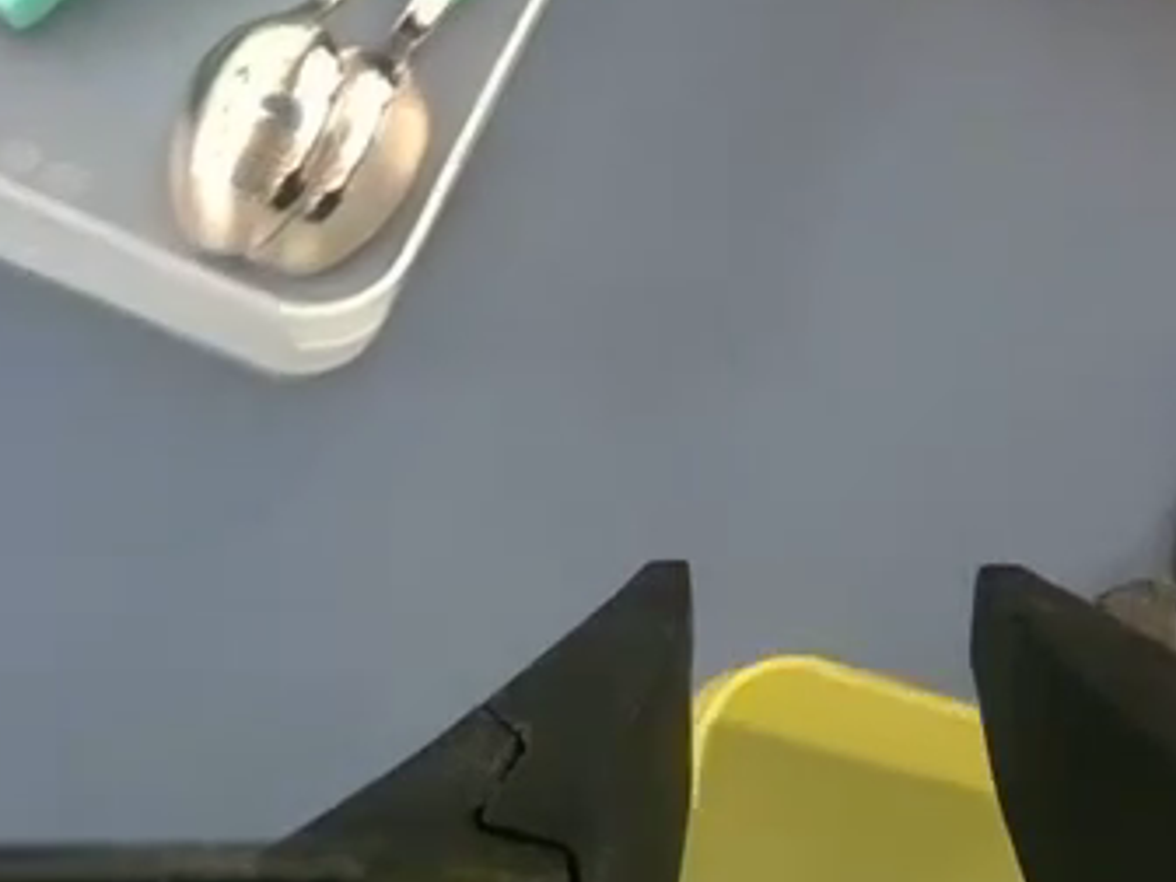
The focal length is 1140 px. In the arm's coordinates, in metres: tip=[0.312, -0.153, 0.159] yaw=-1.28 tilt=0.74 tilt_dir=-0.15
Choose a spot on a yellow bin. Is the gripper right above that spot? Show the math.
Yellow bin: at (852, 827)
Where the gripper would land: (525, 702)
Error right in the image ≈ 0.079 m
Error up in the image ≈ -0.028 m
Image right, in the arm's axes = (cos(yaw), sin(yaw)) = (cos(-1.28), sin(-1.28)) = (0.287, -0.958)
Image up, in the arm's axes = (-sin(yaw), cos(yaw)) = (0.958, 0.287)
Move = error right × image right + error up × image up = 0.079 × (0.287, -0.958) + (-0.028) × (0.958, 0.287) = (-0.004, -0.084) m
Goal = tip + move = (0.312, -0.153) + (-0.004, -0.084) = (0.308, -0.237) m
Distance to move = √((-0.004)² + (-0.084)²) = 0.084 m
Lined up (within 0.02 m)? 0.084 ≥ 0.02, so no
